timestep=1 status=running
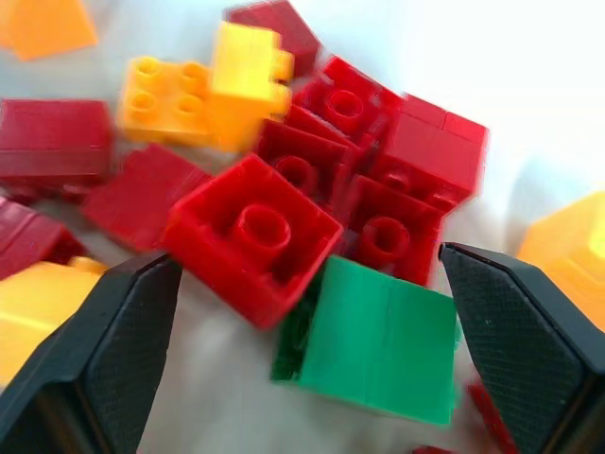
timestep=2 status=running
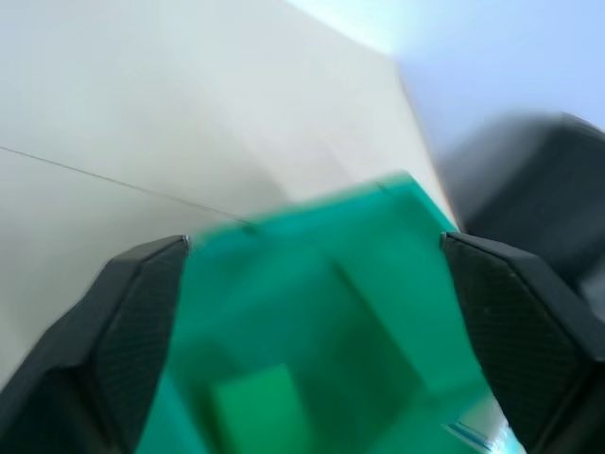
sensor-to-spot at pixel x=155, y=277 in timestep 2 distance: 3.0 inches.
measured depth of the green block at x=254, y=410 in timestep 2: 6.8 inches.
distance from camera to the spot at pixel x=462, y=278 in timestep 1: 3.5 inches.
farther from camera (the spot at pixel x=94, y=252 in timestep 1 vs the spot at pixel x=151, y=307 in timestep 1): The spot at pixel x=94, y=252 in timestep 1.
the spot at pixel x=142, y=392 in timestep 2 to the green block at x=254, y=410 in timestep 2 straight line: 4.6 inches.
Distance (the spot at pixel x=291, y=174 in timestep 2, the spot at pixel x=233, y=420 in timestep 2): 8.4 inches.
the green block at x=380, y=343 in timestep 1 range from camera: 3.6 inches.
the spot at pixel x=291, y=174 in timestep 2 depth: 13.1 inches.
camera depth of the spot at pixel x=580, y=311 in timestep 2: 2.4 inches.
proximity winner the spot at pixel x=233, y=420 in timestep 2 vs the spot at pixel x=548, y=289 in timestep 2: The spot at pixel x=548, y=289 in timestep 2.
